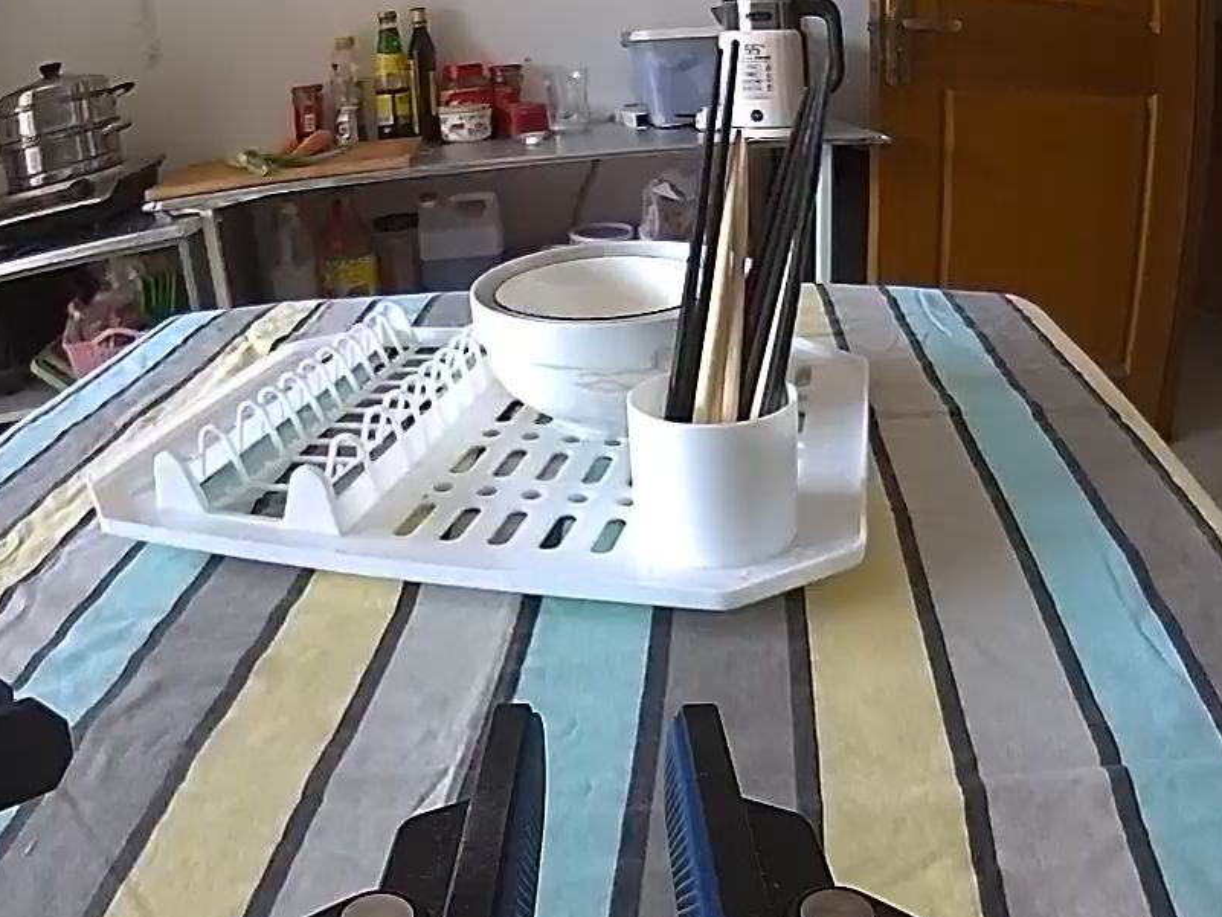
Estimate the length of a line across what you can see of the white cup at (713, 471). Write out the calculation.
True size: about 6.4 cm
Edges: (630, 471), (797, 471)
Apparent size = 797 - 630 = 167 px
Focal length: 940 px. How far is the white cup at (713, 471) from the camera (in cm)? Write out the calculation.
Depth = focal length * true size / apparent size = 940 * 6.4 / 167 = 36.0 cm
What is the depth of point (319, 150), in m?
1.48
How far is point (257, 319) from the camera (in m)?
0.75
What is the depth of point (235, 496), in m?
0.45
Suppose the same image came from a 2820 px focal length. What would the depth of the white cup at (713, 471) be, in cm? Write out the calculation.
Depth = focal length * true size / apparent size = 2820 * 6.4 / 167 = 108.1 cm
